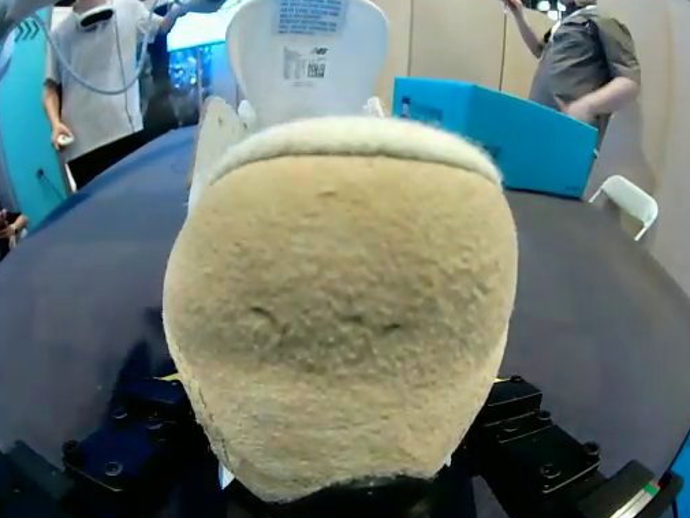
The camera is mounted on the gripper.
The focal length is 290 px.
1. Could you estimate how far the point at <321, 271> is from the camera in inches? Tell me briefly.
It's about 1.8 inches away.
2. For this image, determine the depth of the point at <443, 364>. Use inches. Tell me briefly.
Roughly 2.0 inches.
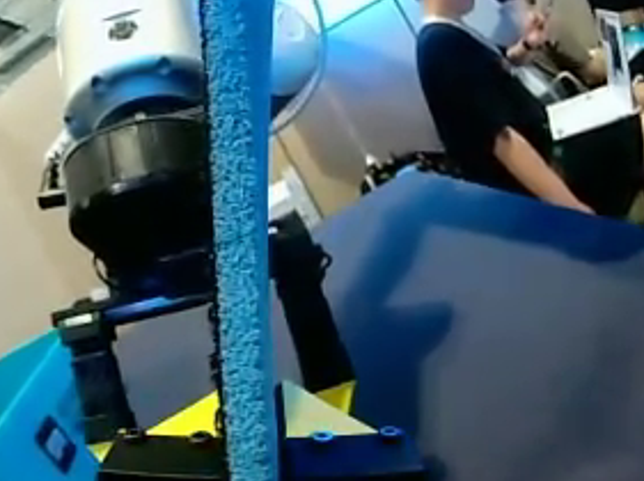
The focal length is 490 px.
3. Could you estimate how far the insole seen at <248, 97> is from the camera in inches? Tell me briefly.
It's about 2.1 inches away.
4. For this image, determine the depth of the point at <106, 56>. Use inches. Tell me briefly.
Roughly 8.3 inches.
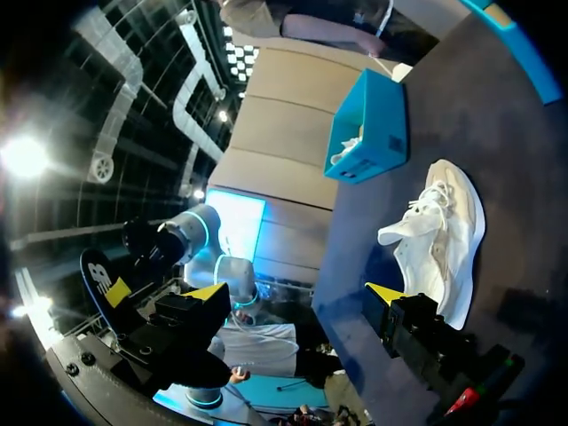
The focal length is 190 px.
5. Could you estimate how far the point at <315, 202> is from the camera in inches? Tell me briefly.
It's about 82.9 inches away.
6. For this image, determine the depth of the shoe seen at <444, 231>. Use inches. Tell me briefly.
Roughly 7.3 inches.
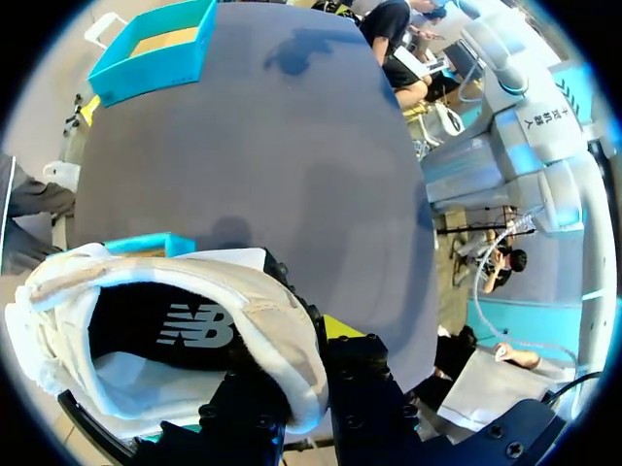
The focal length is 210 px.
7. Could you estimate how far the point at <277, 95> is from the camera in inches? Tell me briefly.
It's about 16.5 inches away.
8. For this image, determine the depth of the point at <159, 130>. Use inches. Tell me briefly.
Roughly 12.6 inches.
